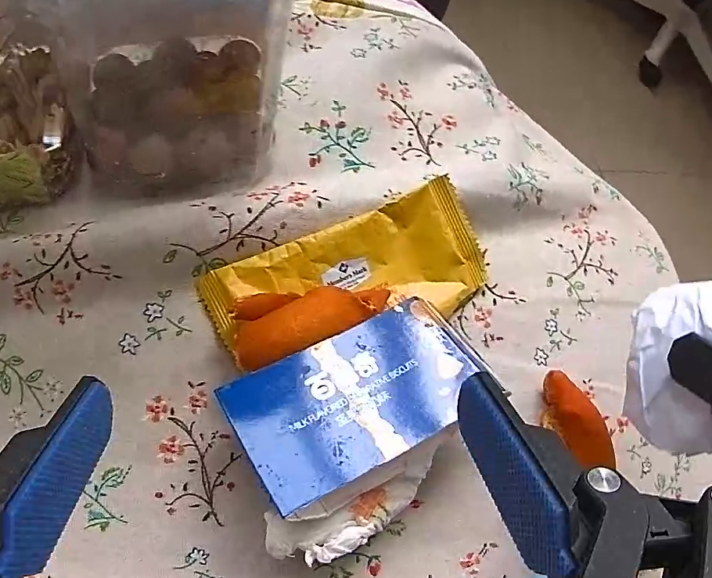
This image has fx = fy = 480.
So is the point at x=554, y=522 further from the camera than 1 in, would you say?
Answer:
Yes
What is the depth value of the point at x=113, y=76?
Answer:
Approximately 14.1 cm.
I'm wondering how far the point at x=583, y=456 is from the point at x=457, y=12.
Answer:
Roughly 79.8 cm.
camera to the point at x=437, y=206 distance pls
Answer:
It's about 22.8 cm away.
